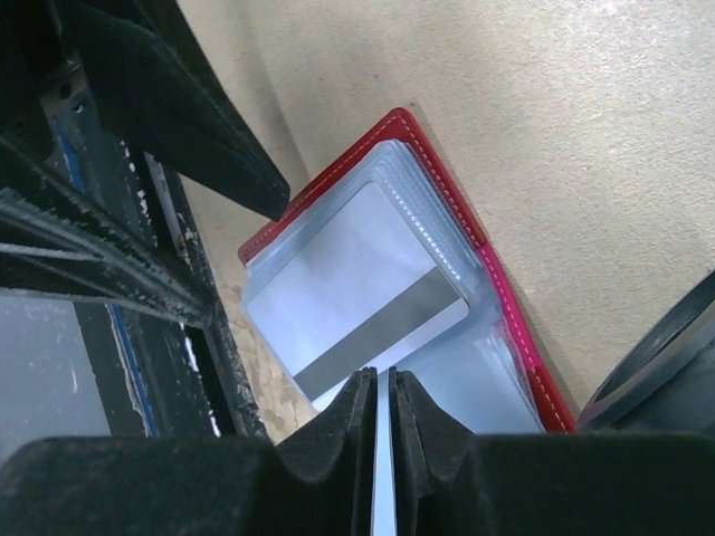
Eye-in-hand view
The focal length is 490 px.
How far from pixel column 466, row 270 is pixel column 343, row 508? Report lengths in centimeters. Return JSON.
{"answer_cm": 9.5}
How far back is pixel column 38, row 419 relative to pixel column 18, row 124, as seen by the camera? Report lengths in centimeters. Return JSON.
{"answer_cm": 25.1}
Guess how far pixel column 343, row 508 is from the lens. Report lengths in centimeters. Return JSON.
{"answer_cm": 7.5}
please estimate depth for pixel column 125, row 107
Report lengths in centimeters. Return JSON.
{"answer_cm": 16.6}
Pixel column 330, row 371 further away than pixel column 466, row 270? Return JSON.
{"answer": true}
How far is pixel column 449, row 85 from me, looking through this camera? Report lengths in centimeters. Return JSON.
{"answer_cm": 16.6}
